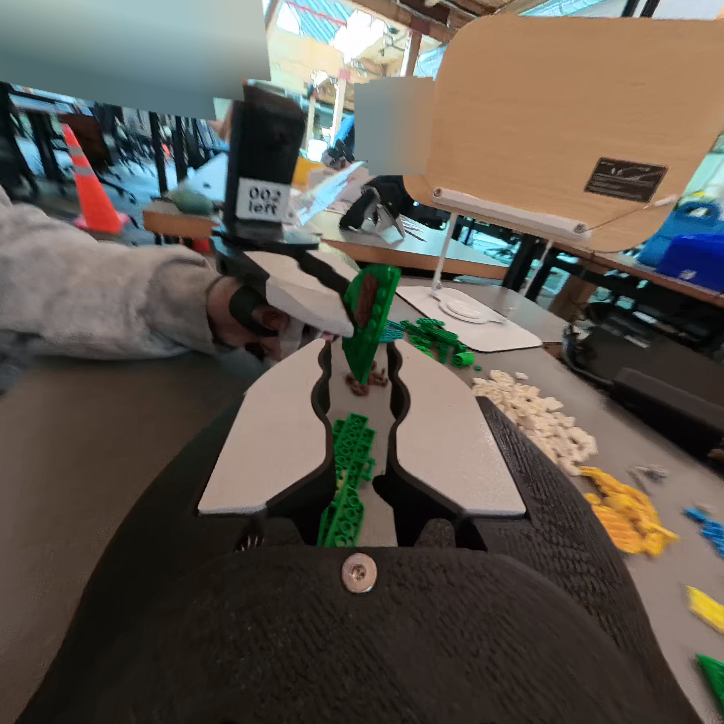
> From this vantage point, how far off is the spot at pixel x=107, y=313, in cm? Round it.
Its depth is about 24 cm.
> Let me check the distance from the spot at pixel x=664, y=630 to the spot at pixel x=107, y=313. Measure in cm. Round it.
It's about 42 cm.
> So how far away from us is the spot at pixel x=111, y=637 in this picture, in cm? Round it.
Maybe 5 cm.
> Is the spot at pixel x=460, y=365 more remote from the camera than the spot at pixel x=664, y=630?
yes
